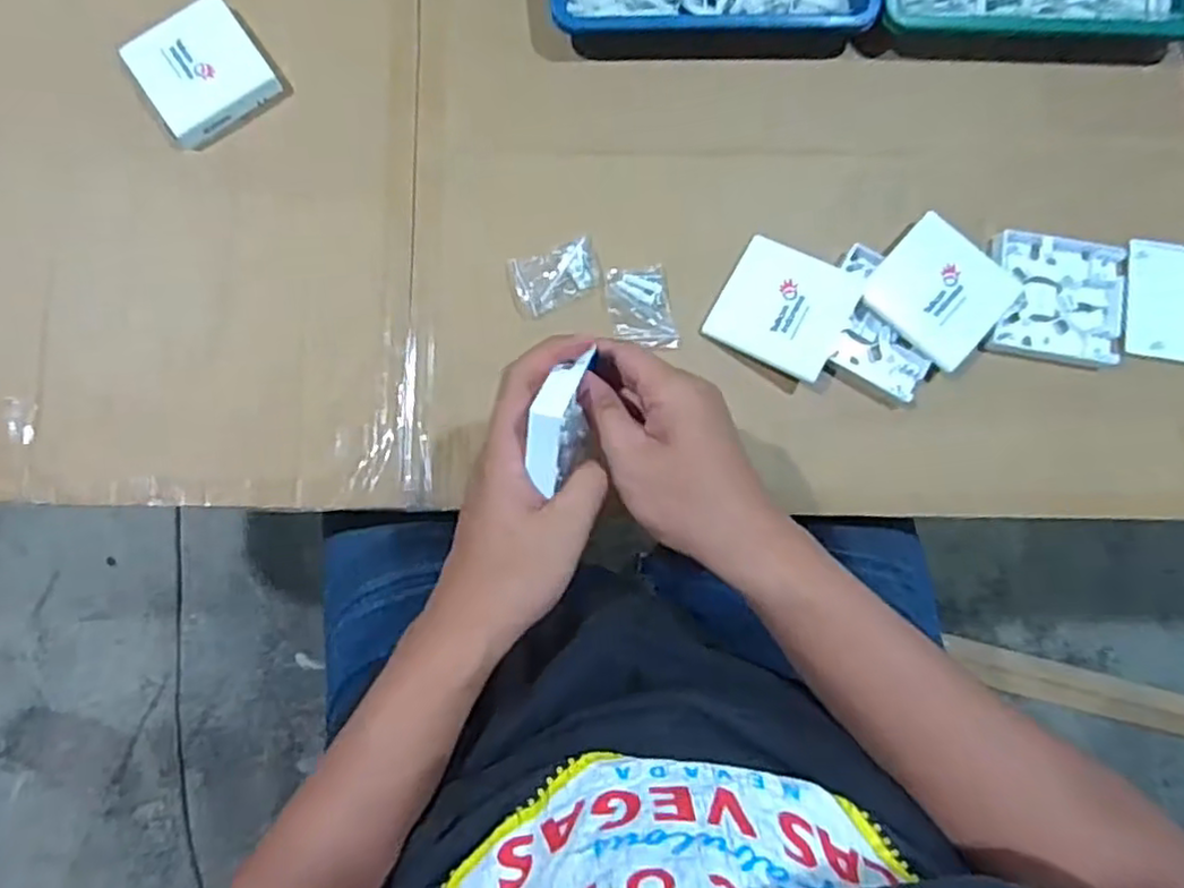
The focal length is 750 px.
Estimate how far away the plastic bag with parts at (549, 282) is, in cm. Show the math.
Opposite edges: (512, 292), (598, 264)
Actual span ≈ 6.5 cm
Span in the image = √((598 − 512)² + (292 − 264)²) = 90 px
Distance from the camera = focal length × actual span ÷ span in the image = 750 × 6.5 ÷ 90 = 54.2 cm
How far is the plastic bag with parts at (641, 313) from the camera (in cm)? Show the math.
Opposite edges: (649, 267), (649, 348)
Actual span ≈ 5.8 cm
Span in the image = 348 − 267 = 81 px
Distance from the camera = focal length × actual span ÷ span in the image = 750 × 5.8 ÷ 81 = 53.7 cm
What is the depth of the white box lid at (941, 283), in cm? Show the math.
Opposite edges: (891, 249), (990, 334)
Actual span ≈ 9.1 cm
Span in the image = √((990 − 891)² + (334 − 249)²) = 130 px
Distance from the camera = focal length × actual span ÷ span in the image = 750 × 9.1 ÷ 130 = 52.5 cm
